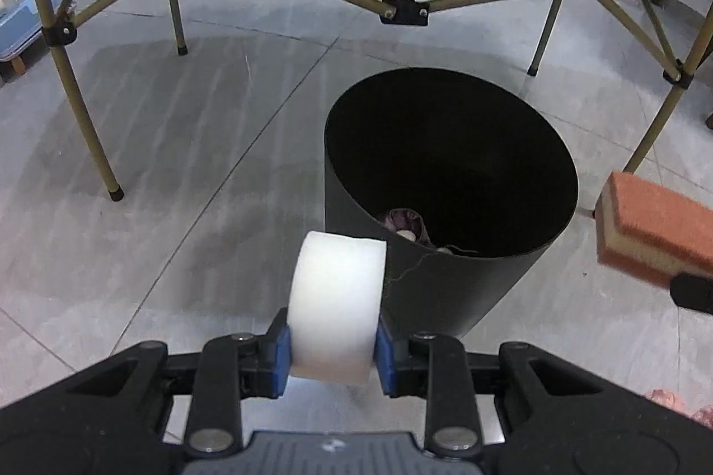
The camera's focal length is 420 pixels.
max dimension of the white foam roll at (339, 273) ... 5.1 cm
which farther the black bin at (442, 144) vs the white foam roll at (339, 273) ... The black bin
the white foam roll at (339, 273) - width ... 2.9 cm
